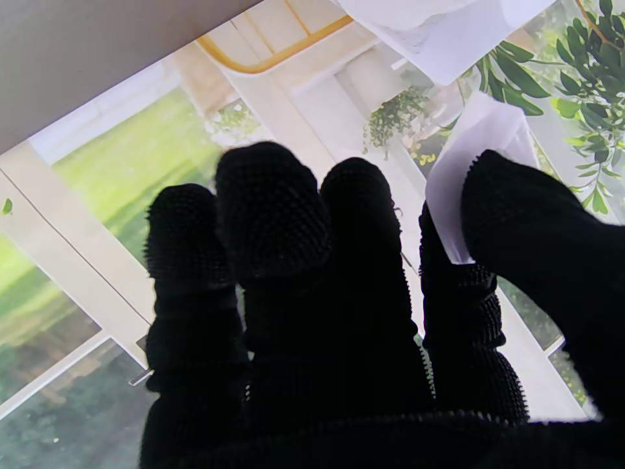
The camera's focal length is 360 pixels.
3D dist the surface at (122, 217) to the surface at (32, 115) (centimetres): 12.7
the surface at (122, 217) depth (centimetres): 44.8
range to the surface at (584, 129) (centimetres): 47.5
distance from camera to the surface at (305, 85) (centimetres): 44.2
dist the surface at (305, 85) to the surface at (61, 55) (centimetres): 23.5
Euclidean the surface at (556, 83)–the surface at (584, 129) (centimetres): 8.0
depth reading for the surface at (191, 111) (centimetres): 43.8
